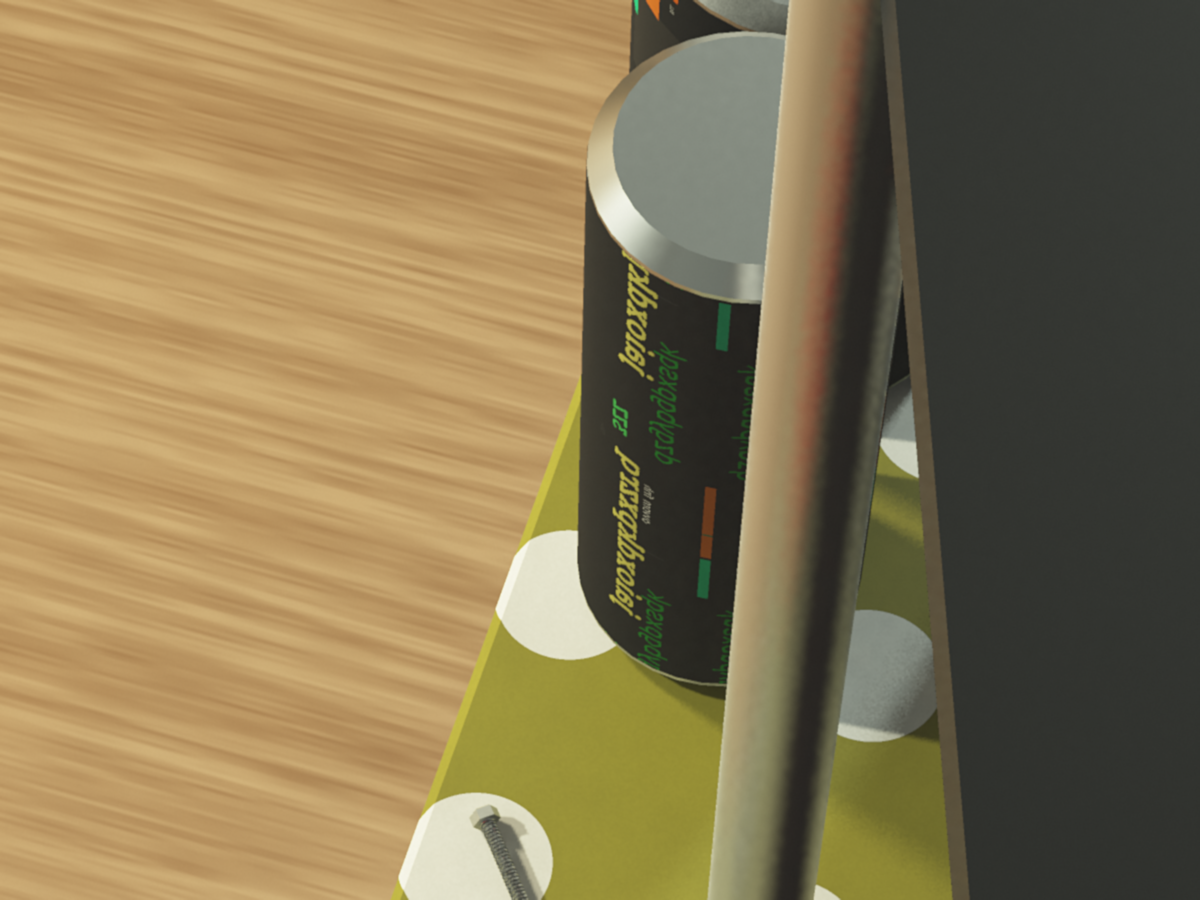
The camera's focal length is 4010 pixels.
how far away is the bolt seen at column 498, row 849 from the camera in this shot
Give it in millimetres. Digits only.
715
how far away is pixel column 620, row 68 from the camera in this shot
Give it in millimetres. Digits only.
1614
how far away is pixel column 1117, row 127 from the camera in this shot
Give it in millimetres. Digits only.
420
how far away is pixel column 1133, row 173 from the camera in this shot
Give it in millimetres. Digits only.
417
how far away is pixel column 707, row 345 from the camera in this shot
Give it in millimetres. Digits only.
639
